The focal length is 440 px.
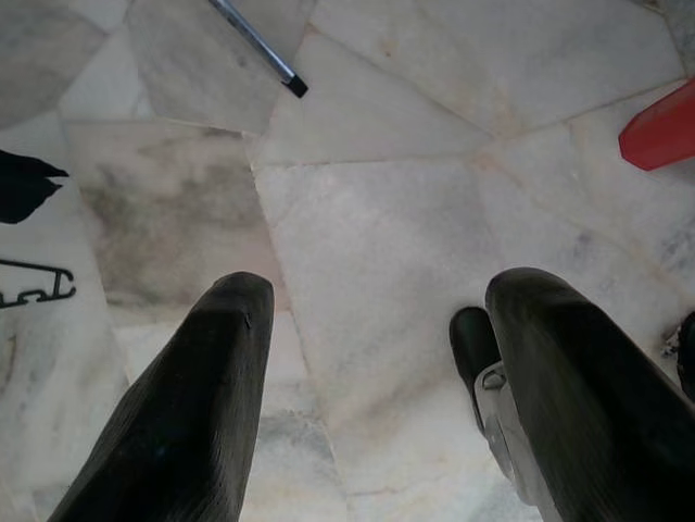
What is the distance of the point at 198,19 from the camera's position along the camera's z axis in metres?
0.711

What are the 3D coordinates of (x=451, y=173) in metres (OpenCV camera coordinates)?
(0.143, -0.126, 0.646)

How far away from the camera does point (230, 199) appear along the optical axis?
69.3 cm

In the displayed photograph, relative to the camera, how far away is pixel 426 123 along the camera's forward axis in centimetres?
65.2

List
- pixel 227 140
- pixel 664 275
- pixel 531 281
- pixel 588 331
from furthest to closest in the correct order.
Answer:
pixel 227 140, pixel 664 275, pixel 531 281, pixel 588 331

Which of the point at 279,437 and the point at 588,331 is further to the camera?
the point at 279,437

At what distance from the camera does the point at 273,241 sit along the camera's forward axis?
680 millimetres

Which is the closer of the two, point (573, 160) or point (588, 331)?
point (588, 331)

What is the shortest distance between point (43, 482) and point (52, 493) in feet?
0.078

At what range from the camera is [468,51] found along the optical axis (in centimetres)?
64.7

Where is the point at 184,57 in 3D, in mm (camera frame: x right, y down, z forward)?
(-274, -329, 714)

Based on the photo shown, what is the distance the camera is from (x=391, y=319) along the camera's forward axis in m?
0.651

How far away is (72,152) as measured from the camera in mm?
751

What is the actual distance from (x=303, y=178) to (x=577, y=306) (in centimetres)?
62.4

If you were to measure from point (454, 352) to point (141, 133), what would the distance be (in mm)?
605

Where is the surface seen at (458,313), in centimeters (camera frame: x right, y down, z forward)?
(15.1, 7.7, 63.4)

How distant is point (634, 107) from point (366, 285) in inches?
17.67

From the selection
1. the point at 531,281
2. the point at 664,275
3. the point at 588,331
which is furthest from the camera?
the point at 664,275

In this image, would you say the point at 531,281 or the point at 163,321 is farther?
the point at 163,321

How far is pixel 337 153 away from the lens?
0.669 m

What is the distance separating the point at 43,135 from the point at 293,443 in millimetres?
676

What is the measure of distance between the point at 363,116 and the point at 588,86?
32.0 cm

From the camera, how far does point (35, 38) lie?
2.611ft
